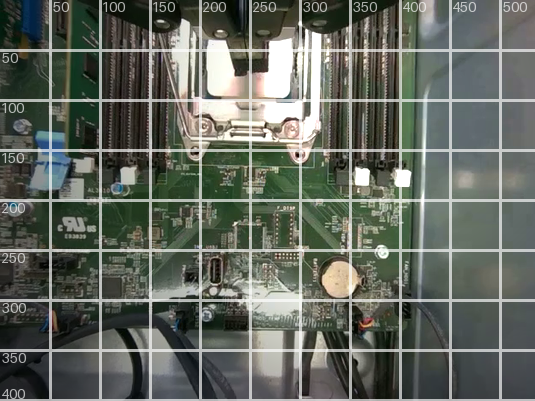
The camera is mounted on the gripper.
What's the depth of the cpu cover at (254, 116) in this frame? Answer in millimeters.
174
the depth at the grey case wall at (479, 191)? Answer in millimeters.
132
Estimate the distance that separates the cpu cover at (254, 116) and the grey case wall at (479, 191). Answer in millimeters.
108
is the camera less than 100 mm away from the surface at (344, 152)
no
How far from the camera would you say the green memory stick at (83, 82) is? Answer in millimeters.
157
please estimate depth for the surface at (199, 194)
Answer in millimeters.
182
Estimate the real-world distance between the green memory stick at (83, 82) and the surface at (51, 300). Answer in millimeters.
116
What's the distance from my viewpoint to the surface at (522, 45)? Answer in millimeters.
111
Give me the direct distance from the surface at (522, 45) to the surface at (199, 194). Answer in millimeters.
149
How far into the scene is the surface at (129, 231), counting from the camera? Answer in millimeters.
181
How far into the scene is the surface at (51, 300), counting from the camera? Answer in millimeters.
181
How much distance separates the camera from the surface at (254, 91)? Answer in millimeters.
173
